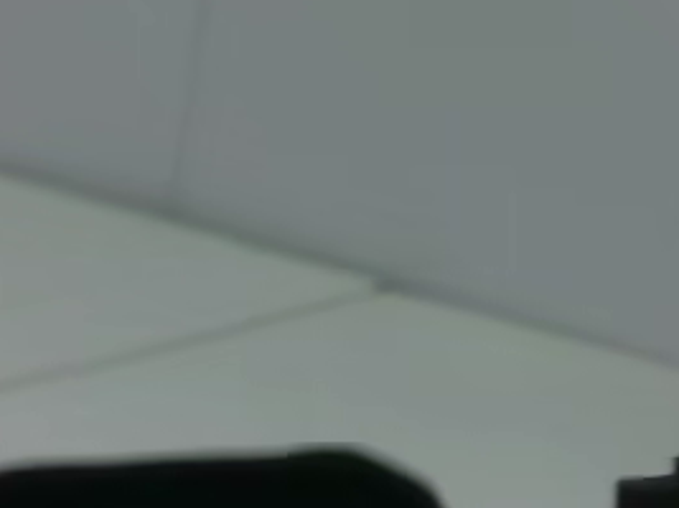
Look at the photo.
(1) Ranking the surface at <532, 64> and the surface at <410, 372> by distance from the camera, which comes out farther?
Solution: the surface at <532, 64>
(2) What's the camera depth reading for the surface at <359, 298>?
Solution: 38.2 inches
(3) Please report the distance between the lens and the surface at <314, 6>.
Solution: 40.3 inches
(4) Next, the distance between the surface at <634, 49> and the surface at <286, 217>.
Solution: 10.2 inches
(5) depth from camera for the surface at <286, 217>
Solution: 41.4 inches
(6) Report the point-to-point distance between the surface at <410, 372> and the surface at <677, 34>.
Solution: 10.6 inches
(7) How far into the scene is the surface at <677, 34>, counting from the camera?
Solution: 36.3 inches
